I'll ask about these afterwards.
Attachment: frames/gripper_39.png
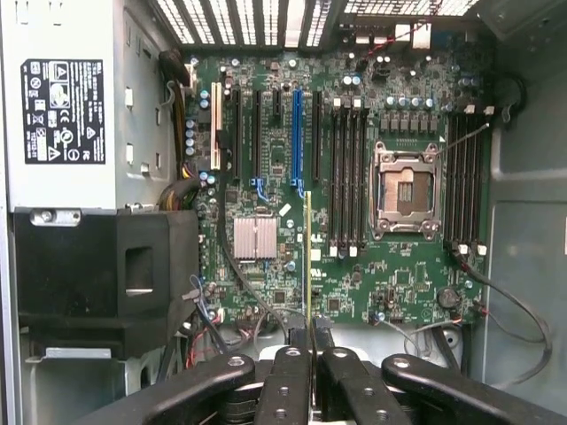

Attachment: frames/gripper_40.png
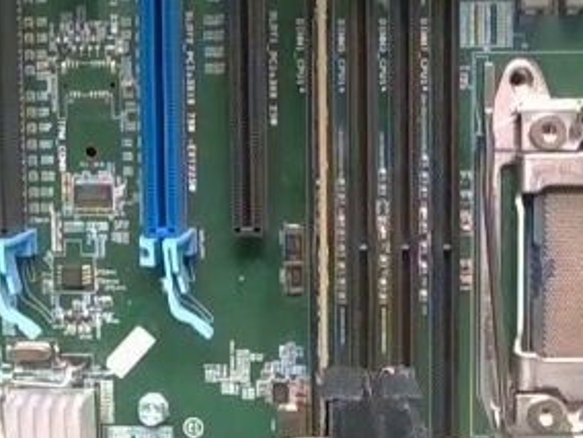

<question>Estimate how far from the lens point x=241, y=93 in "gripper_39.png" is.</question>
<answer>About 35.2 centimetres</answer>
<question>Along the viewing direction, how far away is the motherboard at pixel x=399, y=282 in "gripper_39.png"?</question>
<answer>About 37.6 centimetres</answer>
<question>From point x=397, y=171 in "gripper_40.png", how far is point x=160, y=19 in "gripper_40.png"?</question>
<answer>About 6.8 centimetres</answer>
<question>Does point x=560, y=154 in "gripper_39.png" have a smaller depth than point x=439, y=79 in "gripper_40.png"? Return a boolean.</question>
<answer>False</answer>
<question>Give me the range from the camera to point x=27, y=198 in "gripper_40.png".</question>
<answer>About 20.6 centimetres</answer>
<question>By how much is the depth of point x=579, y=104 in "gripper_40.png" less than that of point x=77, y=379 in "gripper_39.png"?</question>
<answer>11.2 centimetres</answer>
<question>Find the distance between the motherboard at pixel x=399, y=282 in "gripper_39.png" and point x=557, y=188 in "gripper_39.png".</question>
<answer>About 16.6 centimetres</answer>
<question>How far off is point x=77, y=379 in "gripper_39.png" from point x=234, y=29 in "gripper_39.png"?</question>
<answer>About 34.2 centimetres</answer>
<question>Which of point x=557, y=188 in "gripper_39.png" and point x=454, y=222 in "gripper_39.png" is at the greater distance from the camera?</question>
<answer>Point x=454, y=222 in "gripper_39.png"</answer>
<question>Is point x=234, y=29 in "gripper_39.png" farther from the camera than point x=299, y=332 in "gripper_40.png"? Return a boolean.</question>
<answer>True</answer>
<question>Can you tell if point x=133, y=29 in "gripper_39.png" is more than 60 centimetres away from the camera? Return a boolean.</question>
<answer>False</answer>
